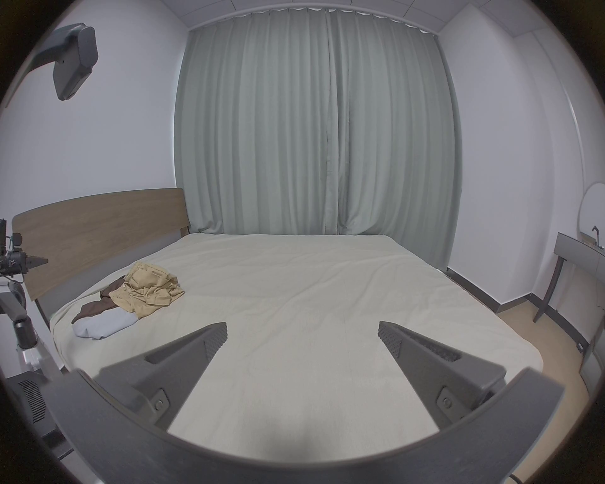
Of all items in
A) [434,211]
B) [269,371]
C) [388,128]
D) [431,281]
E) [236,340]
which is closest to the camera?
[269,371]

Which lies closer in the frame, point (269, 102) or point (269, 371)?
point (269, 371)

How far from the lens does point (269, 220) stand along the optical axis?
4.837ft

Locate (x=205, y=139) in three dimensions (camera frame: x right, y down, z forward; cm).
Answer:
(-89.8, -95.4, 122.0)

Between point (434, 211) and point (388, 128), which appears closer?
point (388, 128)

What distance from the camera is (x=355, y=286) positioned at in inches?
25.43

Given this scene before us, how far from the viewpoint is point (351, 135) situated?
1.203 metres

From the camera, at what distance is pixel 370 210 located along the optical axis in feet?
4.476

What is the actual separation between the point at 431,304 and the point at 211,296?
84.8 centimetres

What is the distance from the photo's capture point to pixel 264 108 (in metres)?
1.135

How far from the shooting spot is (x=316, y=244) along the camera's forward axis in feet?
3.912

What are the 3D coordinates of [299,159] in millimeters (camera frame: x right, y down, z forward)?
(-26, -699, 1294)

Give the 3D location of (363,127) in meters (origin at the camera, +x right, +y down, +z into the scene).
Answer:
(0.512, -0.960, 1.149)

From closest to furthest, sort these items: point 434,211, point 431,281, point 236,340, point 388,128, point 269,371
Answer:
point 269,371, point 236,340, point 431,281, point 388,128, point 434,211

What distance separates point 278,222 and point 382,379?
4.492ft

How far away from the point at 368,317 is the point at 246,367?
380 millimetres

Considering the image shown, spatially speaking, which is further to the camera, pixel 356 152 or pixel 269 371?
pixel 356 152

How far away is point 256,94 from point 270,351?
180.8cm

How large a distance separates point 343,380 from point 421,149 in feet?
5.702

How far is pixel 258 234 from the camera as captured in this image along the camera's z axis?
1489 millimetres

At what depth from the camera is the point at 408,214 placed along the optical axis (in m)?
1.373

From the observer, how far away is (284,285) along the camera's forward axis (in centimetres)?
66.9

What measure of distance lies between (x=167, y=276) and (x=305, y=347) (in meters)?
0.593
